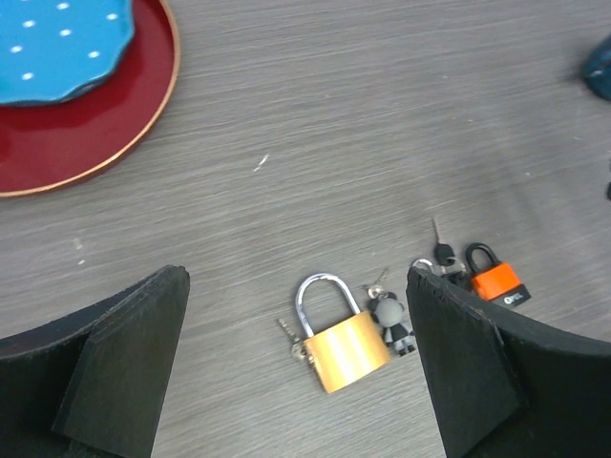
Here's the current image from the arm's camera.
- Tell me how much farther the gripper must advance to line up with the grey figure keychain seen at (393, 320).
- 74 millimeters more.
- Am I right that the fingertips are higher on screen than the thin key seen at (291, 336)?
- Yes.
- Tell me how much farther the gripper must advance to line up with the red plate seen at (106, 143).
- 214 millimeters more.
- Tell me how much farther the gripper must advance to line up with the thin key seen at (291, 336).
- 62 millimeters more.
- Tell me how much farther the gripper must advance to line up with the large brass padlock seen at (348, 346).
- 48 millimeters more.
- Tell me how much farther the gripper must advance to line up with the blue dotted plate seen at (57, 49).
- 302 millimeters more.
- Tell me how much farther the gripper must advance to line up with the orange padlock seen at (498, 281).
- 113 millimeters more.
